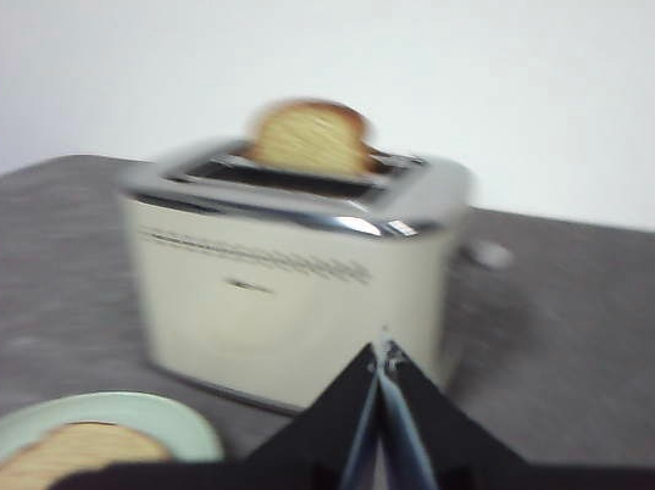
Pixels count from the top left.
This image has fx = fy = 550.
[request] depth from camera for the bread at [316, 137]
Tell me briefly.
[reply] The camera is 41.2 centimeters from the bread at [316, 137].
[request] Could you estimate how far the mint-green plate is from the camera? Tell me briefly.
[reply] The depth is 39.9 centimeters.
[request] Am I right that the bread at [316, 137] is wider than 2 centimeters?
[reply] Yes.
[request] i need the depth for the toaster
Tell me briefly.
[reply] About 36.1 centimeters from the camera.
